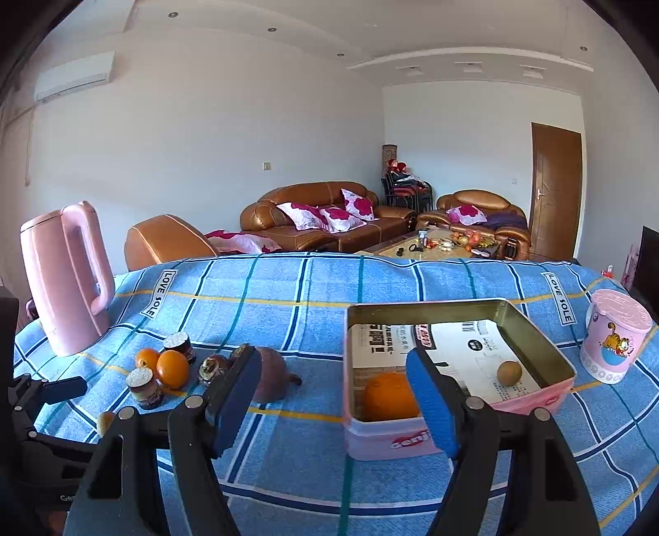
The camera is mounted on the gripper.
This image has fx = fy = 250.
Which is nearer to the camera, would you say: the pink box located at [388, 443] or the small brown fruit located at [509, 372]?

The pink box.

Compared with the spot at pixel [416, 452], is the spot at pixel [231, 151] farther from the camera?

Yes.

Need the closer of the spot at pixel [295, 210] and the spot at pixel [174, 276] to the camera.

The spot at pixel [174, 276].

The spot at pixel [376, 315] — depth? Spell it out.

Eleven inches.

